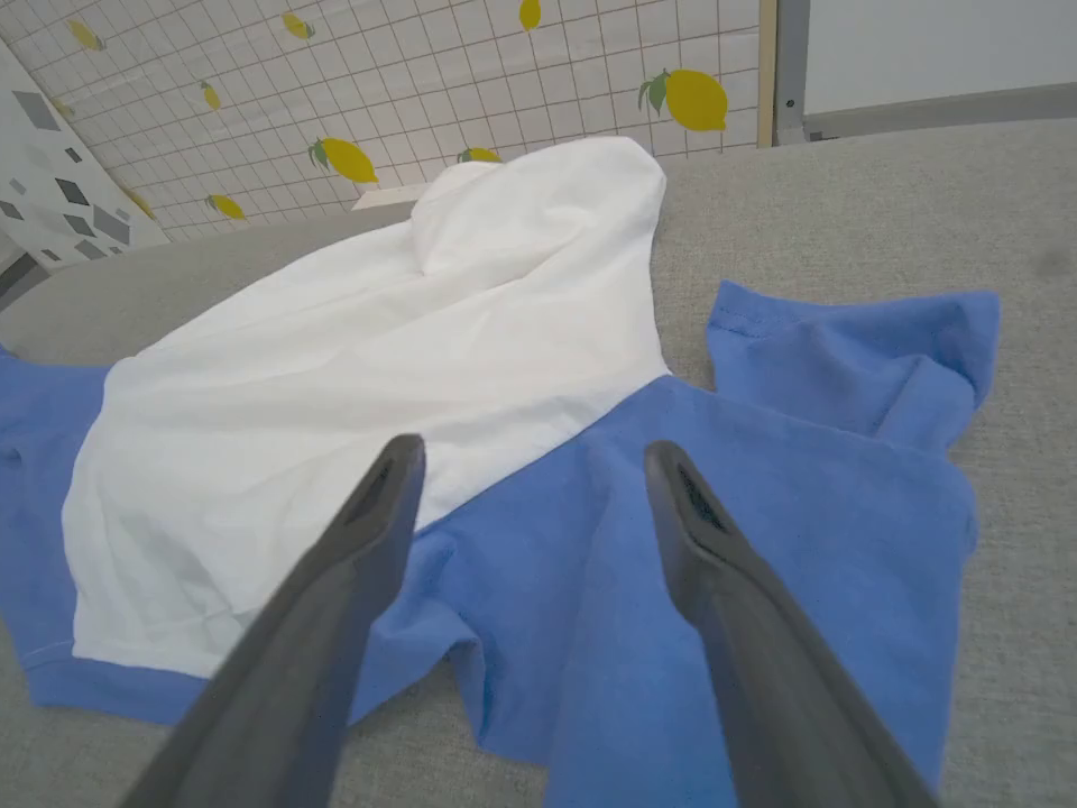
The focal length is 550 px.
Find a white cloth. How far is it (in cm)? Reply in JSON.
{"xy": [456, 329], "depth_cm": 27.3}
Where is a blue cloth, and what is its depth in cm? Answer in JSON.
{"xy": [825, 428], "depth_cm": 16.4}
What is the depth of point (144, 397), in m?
0.32
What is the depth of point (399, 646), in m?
0.16
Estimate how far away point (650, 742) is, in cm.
12.6
